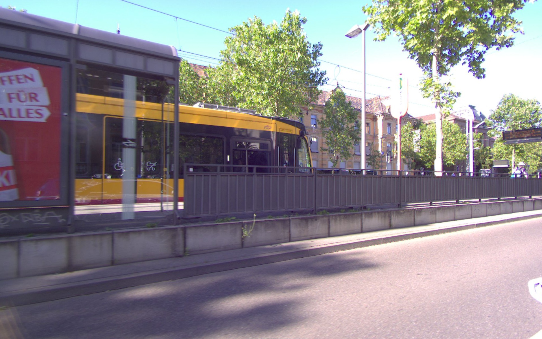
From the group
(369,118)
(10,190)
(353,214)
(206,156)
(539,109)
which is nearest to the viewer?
(10,190)

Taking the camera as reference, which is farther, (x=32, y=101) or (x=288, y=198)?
(x=288, y=198)

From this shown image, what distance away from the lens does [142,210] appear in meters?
4.85

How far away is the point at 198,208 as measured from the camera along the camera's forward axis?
15.2 ft

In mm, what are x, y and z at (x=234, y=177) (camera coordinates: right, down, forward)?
(-703, 105, 5024)

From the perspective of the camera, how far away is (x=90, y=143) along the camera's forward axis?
379 cm

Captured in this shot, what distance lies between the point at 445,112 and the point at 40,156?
11.3 m

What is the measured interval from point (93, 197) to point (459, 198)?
1066 centimetres

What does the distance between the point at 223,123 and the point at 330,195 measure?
443 centimetres

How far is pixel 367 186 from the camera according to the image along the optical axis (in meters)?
6.74

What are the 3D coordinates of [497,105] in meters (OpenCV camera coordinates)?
(31.71, -8.99, 39.27)

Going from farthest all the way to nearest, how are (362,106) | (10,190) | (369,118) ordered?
1. (369,118)
2. (362,106)
3. (10,190)

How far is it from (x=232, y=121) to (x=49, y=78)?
18.3ft

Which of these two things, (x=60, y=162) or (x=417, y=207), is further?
(x=417, y=207)

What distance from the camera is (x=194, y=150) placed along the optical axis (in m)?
10.7

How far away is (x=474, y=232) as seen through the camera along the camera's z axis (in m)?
6.71

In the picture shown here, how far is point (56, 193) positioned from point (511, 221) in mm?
11024

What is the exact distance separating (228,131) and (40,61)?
18.1 ft

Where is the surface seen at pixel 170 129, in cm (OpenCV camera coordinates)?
(-169, -67, 459)

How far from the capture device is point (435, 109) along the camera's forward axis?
9.91m

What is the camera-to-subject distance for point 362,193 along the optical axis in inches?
264

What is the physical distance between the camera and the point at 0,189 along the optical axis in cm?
340

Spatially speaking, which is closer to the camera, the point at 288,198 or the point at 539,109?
the point at 288,198
